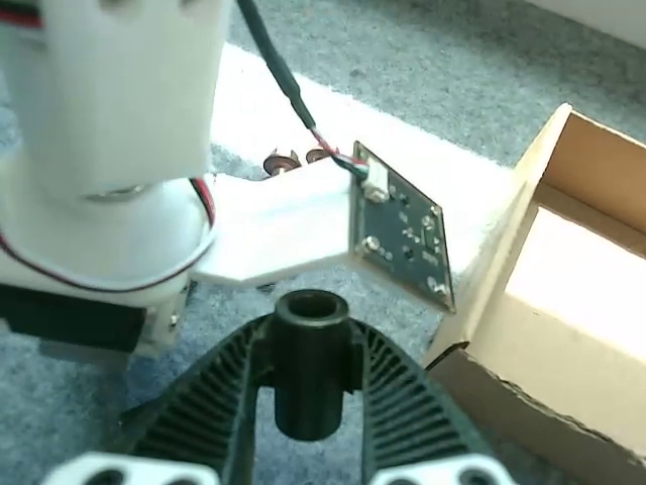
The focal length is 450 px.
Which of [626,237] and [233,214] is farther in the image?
[626,237]

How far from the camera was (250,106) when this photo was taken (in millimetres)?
271

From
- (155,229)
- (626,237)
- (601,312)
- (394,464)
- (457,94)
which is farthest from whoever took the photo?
(457,94)

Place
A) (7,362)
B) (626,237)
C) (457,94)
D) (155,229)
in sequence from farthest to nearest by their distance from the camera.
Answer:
1. (457,94)
2. (626,237)
3. (7,362)
4. (155,229)

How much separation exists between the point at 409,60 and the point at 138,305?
0.888 ft

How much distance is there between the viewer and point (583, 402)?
0.203 meters

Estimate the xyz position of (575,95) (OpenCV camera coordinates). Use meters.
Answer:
(0.172, -0.105, 0.326)

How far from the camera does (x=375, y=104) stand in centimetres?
28.9

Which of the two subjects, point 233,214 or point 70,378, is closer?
point 233,214

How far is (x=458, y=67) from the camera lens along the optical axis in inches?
12.71

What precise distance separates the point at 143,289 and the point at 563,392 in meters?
0.184

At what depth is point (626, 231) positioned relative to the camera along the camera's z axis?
0.260 metres

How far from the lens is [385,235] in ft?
0.381

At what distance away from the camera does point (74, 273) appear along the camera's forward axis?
0.102m

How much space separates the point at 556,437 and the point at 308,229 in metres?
0.120

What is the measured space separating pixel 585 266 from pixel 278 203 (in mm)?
192

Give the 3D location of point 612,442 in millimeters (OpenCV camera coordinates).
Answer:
(89, 64, 146)

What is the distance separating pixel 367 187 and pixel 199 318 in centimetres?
11.5

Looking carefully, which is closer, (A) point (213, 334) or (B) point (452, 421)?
(B) point (452, 421)

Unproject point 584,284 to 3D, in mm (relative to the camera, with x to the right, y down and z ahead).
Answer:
(130, 21, 237)

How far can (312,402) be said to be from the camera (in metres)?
0.115

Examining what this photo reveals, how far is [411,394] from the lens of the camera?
94 millimetres

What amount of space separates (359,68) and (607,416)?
0.243 m
